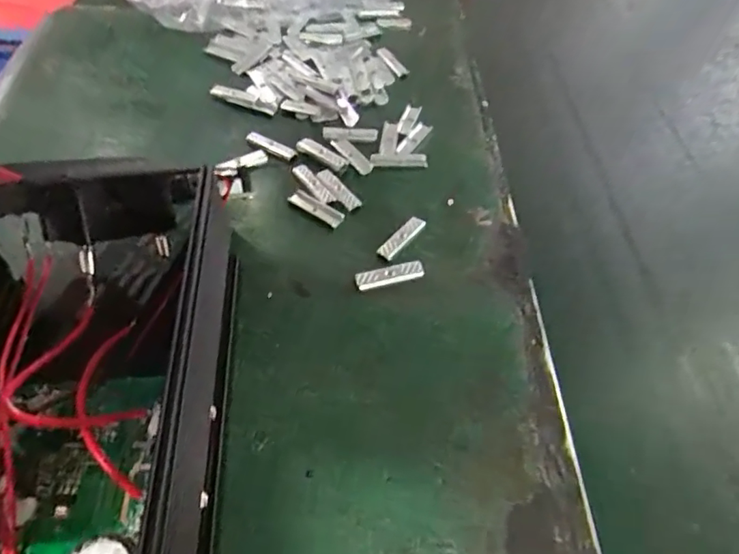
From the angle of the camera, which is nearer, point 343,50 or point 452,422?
point 452,422

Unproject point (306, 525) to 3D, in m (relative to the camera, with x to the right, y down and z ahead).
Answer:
(-0.020, 0.081, 0.166)

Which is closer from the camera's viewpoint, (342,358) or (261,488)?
(261,488)

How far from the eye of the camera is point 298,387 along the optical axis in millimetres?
197

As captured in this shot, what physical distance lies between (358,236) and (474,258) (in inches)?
2.18

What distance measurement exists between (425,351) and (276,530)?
86 mm

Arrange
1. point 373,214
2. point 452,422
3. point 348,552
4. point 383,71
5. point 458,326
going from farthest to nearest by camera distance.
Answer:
point 383,71 > point 373,214 > point 458,326 > point 452,422 > point 348,552

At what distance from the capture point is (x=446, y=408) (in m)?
0.193

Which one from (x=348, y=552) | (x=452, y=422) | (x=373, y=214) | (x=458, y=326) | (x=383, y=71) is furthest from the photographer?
(x=383, y=71)

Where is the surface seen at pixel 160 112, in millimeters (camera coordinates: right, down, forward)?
(-125, -98, 303)

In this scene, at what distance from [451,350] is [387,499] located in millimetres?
63

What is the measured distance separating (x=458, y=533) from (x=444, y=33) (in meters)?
0.329

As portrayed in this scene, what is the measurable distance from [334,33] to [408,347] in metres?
0.236

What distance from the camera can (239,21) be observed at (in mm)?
339

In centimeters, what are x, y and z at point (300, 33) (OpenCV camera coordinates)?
(-4.6, -16.3, 34.1)

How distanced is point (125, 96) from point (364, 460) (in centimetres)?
25.4

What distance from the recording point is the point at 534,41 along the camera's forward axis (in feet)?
3.125

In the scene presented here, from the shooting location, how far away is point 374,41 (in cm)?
34.2

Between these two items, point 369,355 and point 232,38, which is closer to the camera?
point 369,355

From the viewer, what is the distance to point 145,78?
0.312 m

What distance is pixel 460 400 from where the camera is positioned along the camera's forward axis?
0.639 ft

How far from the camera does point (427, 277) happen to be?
227mm

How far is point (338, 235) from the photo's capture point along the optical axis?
24.5 cm
